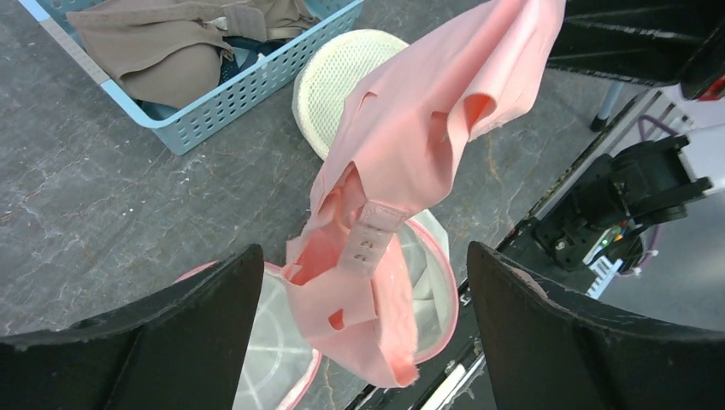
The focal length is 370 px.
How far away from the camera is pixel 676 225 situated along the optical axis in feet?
1.783

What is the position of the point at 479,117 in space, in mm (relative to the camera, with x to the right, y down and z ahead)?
(35, -28, 117)

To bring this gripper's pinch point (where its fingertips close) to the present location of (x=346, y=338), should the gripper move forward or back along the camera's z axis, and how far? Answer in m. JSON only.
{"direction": "forward", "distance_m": 0.065}

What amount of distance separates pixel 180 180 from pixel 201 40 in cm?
14.8

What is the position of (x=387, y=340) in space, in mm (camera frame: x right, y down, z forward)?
(11, 74, 203)

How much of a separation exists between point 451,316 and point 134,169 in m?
0.360

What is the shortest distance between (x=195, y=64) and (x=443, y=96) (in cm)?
34.7

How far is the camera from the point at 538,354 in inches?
3.39

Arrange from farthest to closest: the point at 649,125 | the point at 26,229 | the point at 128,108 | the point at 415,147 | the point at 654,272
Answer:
1. the point at 649,125
2. the point at 654,272
3. the point at 26,229
4. the point at 128,108
5. the point at 415,147

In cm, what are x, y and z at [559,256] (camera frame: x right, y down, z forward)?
(24.1, 6.4, 46.3)

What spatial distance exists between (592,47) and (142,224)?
15.62 inches

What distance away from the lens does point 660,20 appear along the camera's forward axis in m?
0.131

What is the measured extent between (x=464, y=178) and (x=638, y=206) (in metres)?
0.189

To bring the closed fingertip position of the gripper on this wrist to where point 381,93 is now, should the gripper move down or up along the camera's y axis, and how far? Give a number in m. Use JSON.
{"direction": "up", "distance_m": 0.064}

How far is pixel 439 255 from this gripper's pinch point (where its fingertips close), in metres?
0.242

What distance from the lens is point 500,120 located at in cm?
12.3

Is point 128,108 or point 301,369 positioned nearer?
point 128,108

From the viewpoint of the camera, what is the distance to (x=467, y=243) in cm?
45.0

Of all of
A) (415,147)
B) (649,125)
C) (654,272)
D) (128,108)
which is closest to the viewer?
(415,147)

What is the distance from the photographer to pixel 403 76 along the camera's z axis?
141 mm

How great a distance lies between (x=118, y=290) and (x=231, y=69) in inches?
10.53

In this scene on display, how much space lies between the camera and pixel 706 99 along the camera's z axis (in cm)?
14.1

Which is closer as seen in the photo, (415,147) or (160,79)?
(415,147)

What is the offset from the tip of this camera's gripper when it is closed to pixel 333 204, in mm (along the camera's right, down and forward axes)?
(-14, -19, 13)

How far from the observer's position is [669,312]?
1.602 ft

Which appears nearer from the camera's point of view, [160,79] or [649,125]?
[160,79]

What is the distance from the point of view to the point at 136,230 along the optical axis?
0.366 metres
